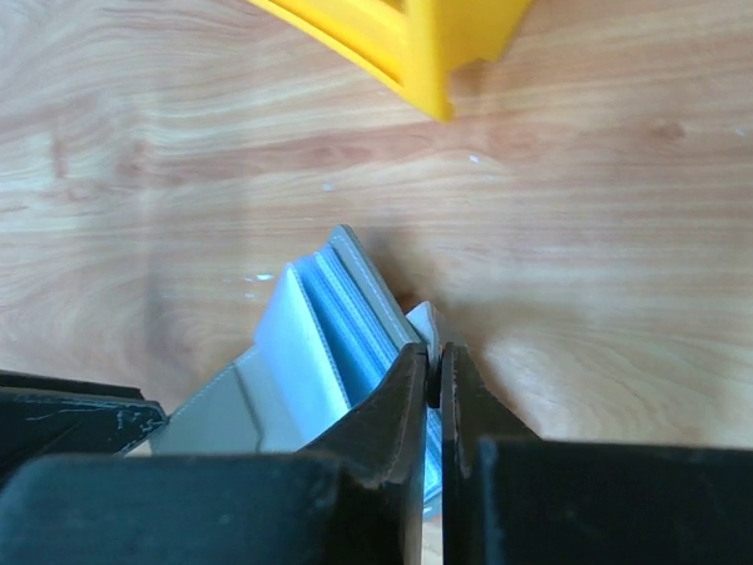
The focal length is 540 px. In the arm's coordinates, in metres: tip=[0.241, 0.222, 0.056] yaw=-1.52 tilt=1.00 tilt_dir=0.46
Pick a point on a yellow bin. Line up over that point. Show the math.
Yellow bin: pixel (409, 38)
Spot straight below the gripper: (487, 348)
Gap right in the image: about 0.003 m
Gap up in the image: about 0.088 m
Image right, in the arm's axes = (cos(yaw), sin(yaw)) = (cos(-1.52), sin(-1.52)) = (0.051, -0.999)
Image up, in the arm's axes = (-sin(yaw), cos(yaw)) = (0.999, 0.051)
Move = gap right * image right + gap up * image up = 0.003 * (0.051, -0.999) + 0.088 * (0.999, 0.051) = (0.088, 0.001) m
Goal = tip + move = (0.241, 0.222) + (0.088, 0.001) = (0.329, 0.223) m
Length of the move = sqrt(0.088^2 + 0.001^2) = 0.088 m
Lined up before the move (within 0.02 m)? 0.088 >= 0.02, so no
